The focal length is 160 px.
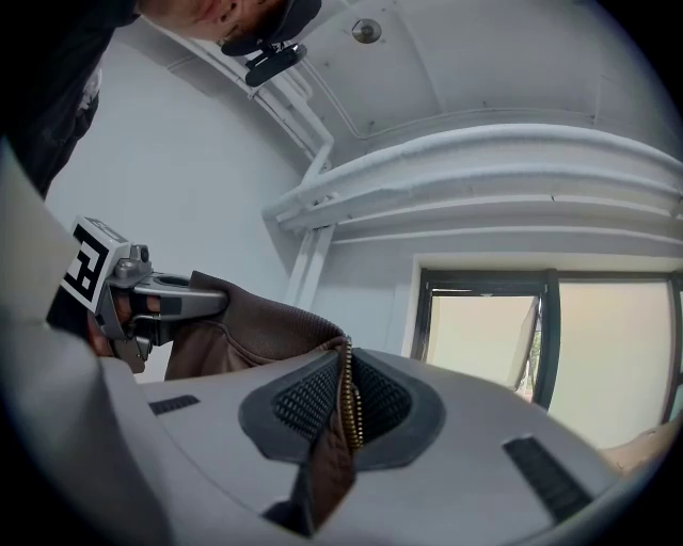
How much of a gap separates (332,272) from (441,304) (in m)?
0.926

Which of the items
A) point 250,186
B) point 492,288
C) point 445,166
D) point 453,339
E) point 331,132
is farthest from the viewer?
point 331,132

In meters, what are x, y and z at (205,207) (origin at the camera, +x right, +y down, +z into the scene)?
(-1.011, -0.471, 0.919)

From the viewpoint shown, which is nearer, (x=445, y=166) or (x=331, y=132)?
(x=445, y=166)

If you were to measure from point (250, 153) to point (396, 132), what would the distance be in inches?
55.90

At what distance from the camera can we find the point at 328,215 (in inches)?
42.64

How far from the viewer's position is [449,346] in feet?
3.469

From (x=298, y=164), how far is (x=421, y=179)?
4.720ft

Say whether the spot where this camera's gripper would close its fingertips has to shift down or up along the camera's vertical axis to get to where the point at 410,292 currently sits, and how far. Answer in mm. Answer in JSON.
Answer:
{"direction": "down", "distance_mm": 70}

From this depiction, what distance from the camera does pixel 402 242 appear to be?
3.441 ft

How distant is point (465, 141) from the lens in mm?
421

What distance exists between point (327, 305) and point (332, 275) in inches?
9.73

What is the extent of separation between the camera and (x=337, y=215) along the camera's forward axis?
41.17 inches

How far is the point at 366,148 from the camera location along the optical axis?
152.9cm

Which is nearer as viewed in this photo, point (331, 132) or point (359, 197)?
point (359, 197)

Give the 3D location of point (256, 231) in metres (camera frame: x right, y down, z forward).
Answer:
(-0.748, -0.342, 1.264)

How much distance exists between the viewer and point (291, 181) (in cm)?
152.5

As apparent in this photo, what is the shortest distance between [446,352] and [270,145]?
2438 millimetres

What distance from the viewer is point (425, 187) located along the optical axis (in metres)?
0.702

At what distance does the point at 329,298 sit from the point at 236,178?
125.5 centimetres

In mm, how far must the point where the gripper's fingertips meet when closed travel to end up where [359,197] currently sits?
948

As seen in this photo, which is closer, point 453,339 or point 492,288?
point 492,288

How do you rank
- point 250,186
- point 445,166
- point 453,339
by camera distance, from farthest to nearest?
point 250,186 → point 453,339 → point 445,166

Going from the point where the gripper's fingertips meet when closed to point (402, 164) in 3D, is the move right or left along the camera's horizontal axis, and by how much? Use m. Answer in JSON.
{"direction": "right", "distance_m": 0.261}

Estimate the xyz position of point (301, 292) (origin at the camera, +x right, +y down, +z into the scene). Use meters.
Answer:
(-0.300, 0.148, 1.110)

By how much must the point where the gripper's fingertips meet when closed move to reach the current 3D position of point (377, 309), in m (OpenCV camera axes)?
(0.216, 0.187, 0.883)

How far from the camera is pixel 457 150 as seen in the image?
1.511ft
